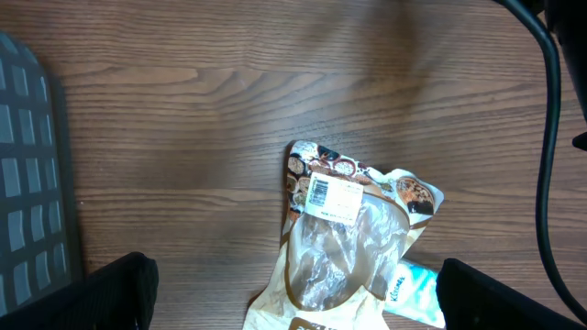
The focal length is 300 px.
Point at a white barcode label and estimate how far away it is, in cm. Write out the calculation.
Pixel: (332, 196)
Endpoints: (307, 193), (360, 205)
Size in the image = sqrt((360 - 307)^2 + (205 - 193)^2) = 54 px
True size: about 4.9 cm
Depth = focal length * true size / size in the image = 300 * 4.9 / 54 = 27.2 cm
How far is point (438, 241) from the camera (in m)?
0.333
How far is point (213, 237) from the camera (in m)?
0.308
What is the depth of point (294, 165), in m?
0.281
